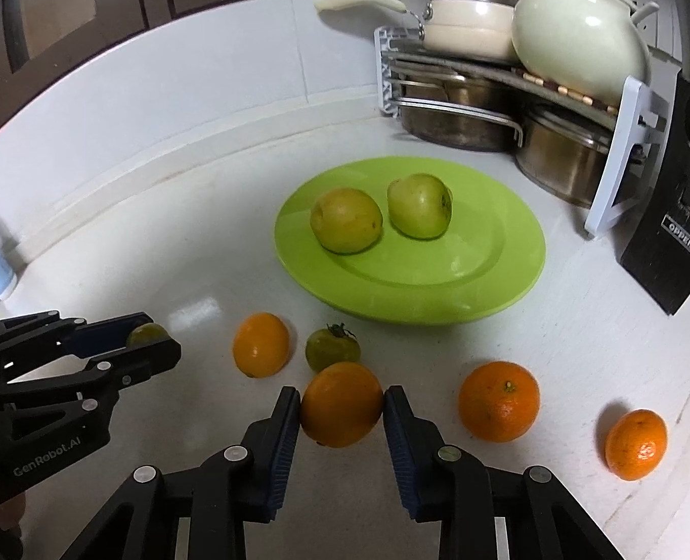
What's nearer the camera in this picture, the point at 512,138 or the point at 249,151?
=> the point at 512,138
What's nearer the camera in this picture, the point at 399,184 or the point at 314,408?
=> the point at 314,408
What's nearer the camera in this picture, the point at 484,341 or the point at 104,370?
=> the point at 104,370
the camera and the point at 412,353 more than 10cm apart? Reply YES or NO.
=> YES
